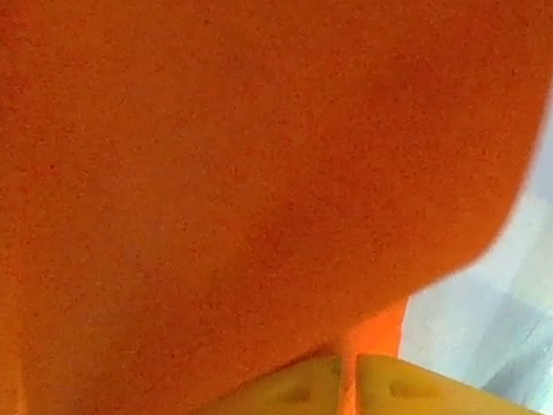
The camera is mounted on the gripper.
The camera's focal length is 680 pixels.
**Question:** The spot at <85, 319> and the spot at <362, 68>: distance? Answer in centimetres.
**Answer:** approximately 4 cm

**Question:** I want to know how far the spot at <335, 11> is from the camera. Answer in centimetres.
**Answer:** approximately 7 cm

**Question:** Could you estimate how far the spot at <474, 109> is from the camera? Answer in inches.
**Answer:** approximately 4 in

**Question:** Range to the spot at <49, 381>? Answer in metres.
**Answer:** approximately 0.07 m

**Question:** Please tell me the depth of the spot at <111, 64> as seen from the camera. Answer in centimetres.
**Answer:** approximately 6 cm

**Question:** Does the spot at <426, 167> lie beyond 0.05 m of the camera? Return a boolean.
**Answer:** true

